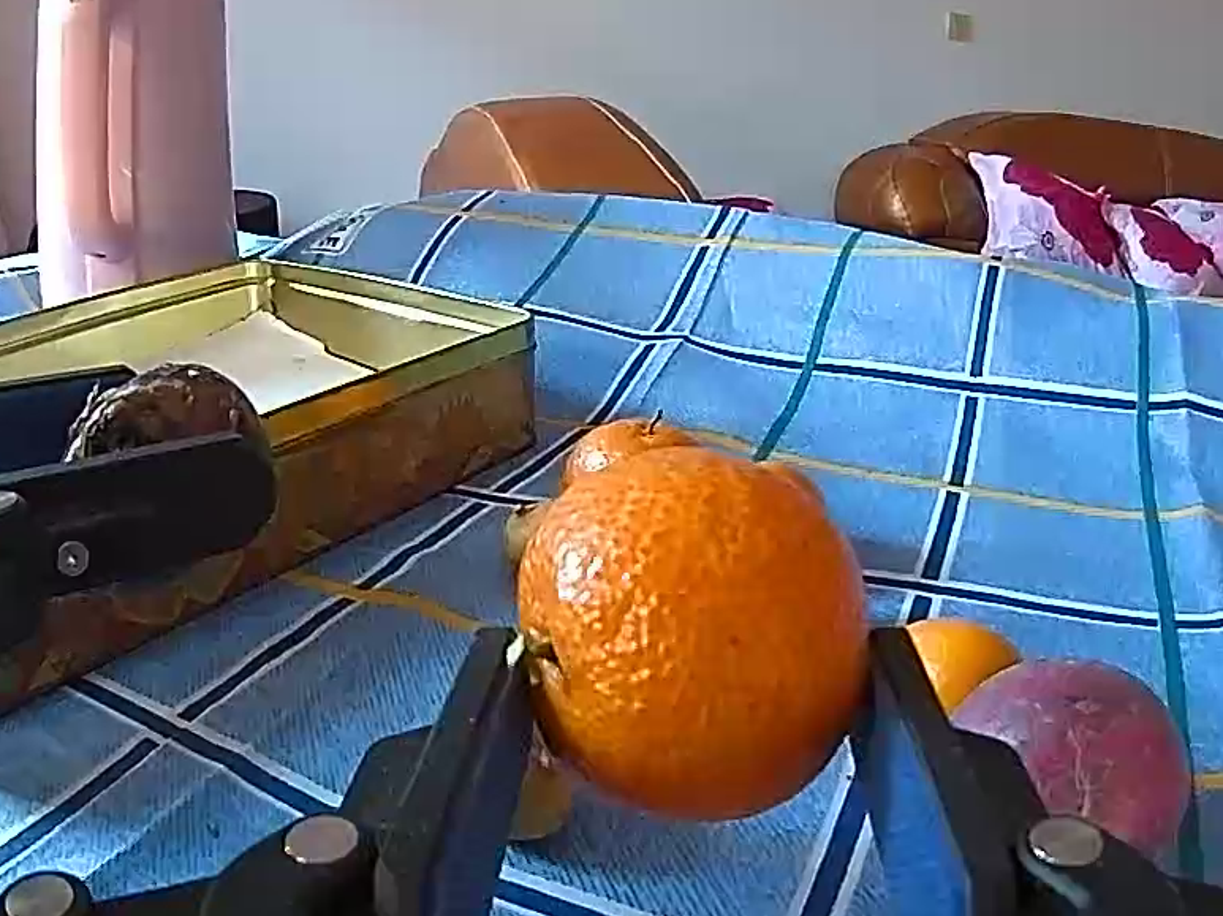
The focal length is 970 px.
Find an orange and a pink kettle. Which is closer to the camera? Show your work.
Orange: pixel (685, 595), depth ~ 10.0 cm
Pink kettle: pixel (132, 158), depth ~ 47.5 cm
Depths: 10.0 < 47.5
Closer: orange
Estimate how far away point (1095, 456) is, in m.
0.377
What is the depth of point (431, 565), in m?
0.291
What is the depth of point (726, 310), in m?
0.483
